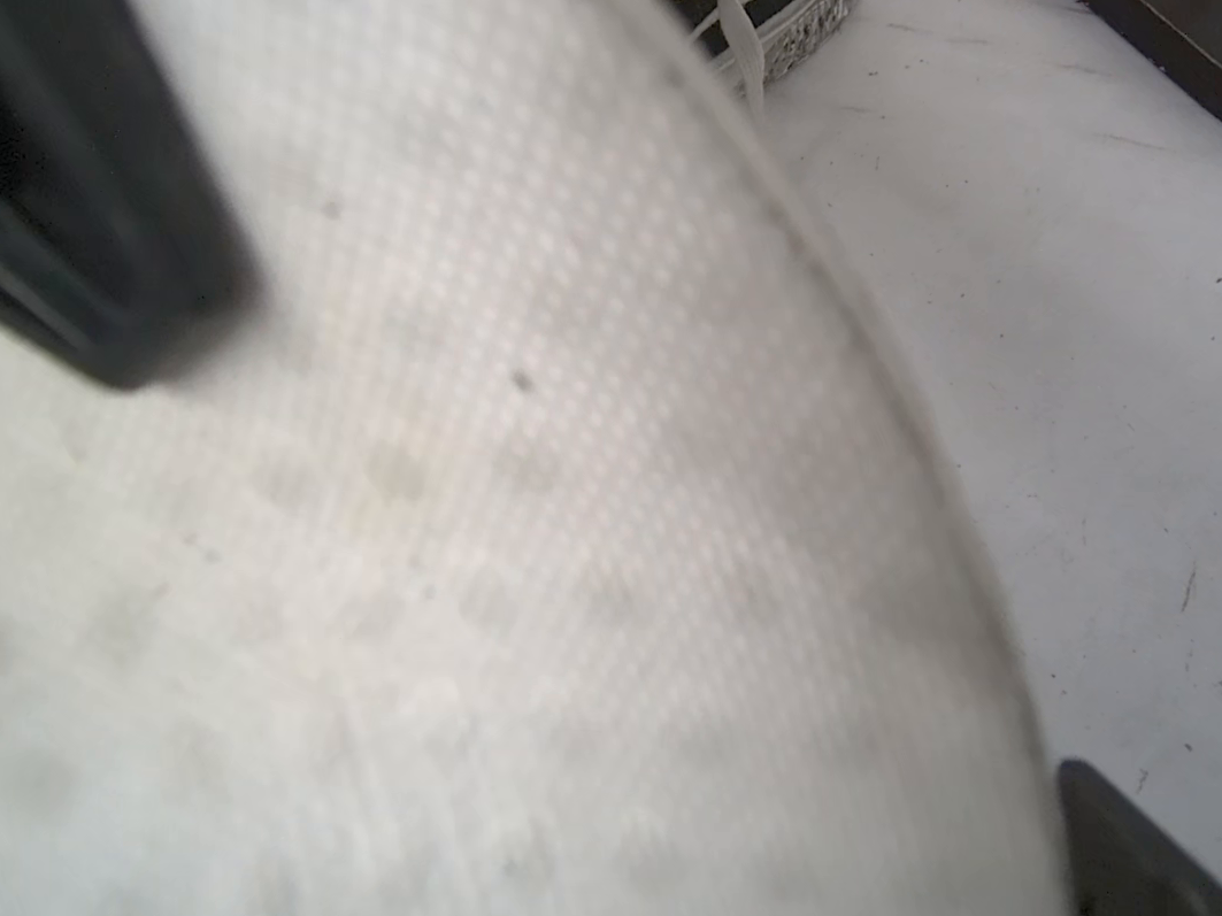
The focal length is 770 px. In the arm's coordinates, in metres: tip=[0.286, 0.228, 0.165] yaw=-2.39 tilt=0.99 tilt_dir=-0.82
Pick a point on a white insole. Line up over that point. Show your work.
White insole: at (444, 459)
Where the gripper would land: (683, 834)
Offset right in the image ~ -0.018 m
Offset up in the image ~ 0.020 m
Image right, in the arm's axes = (cos(yaw), sin(yaw)) = (cos(-2.39), sin(-2.39)) = (-0.731, -0.683)
Image up, in the arm's axes = (-sin(yaw), cos(yaw)) = (0.683, -0.731)
Move = offset right * image right + offset up * image up = -0.018 * (-0.731, -0.683) + 0.020 * (0.683, -0.731) = (0.027, -0.002) m
Goal = tip + move = (0.286, 0.228) + (0.027, -0.002) = (0.313, 0.226) m
Length of the move = sqrt(0.027**2 + (-0.002)**2) = 0.027 m
Lined up before moving (within 0.02 m)? 0.027 >= 0.02, so no
